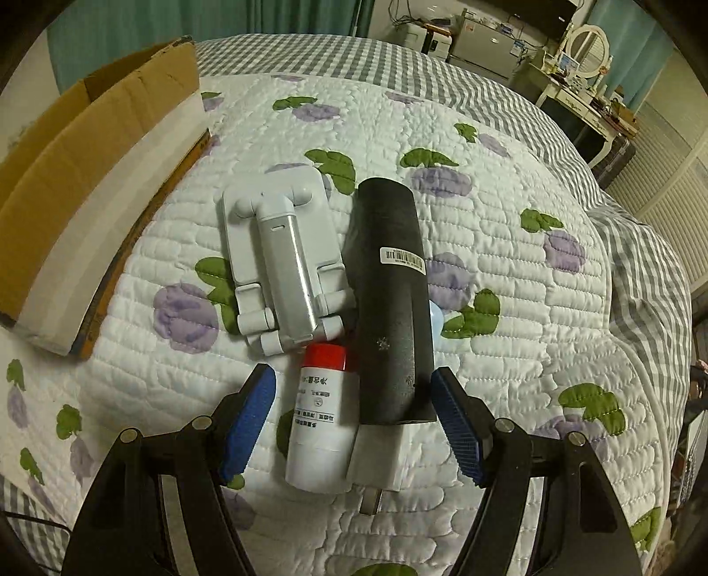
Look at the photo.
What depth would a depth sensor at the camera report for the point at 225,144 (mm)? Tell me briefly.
It's about 193 millimetres away.
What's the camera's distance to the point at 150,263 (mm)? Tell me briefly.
That's 146 millimetres.
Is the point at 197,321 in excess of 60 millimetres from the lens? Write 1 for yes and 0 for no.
1
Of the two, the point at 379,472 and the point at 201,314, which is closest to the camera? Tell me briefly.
The point at 379,472 is nearer.
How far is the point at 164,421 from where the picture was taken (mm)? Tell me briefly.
Maybe 124 millimetres.
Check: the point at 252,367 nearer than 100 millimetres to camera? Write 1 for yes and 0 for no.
0
